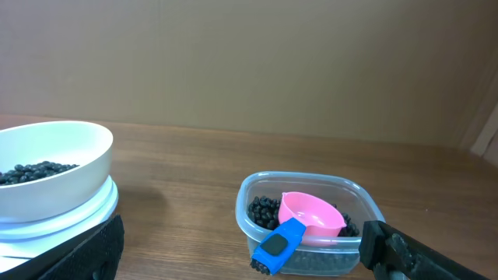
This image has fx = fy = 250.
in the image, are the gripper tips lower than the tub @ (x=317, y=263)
no
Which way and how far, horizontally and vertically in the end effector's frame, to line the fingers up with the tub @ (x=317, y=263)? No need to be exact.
right: 7 centimeters; down: 15 centimeters
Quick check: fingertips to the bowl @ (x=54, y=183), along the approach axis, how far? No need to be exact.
14 centimeters
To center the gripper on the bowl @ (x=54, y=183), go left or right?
left
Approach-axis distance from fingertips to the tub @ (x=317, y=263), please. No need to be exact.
11 centimeters
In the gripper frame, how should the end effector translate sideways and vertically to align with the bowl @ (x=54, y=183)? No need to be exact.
left: 20 centimeters; down: 7 centimeters
